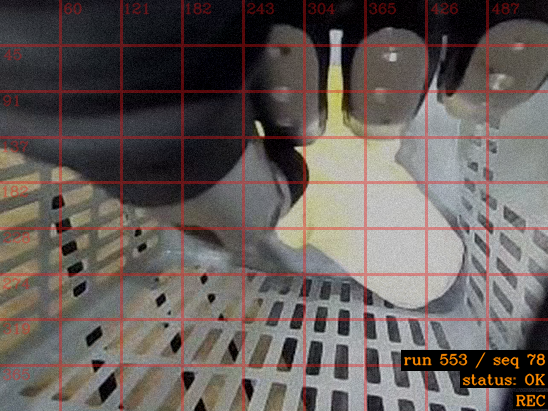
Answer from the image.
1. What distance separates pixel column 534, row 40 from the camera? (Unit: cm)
I'd estimate 7.4 centimetres.
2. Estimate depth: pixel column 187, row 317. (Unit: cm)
Looks like 30.5 centimetres.
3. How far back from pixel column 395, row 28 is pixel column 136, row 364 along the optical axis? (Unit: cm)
It's 19.4 centimetres deeper.
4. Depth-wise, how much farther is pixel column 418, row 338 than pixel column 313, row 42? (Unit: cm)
Something like 21.7 centimetres.
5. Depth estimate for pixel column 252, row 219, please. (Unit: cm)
Somewhere near 10.2 centimetres.
